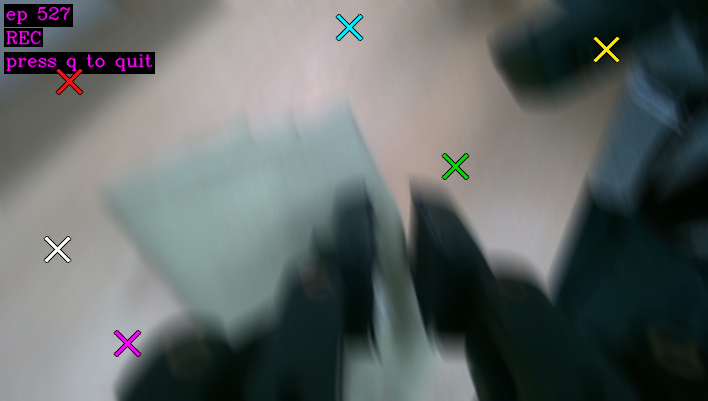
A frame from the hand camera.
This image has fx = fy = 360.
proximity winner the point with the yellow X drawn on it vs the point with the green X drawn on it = point with the yellow X drawn on it
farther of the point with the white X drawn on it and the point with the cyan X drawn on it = point with the cyan X drawn on it
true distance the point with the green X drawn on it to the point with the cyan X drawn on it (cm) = 8
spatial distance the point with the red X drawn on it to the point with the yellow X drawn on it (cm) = 17
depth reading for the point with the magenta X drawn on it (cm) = 11
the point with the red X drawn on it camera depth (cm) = 13
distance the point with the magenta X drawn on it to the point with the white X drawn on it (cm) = 4
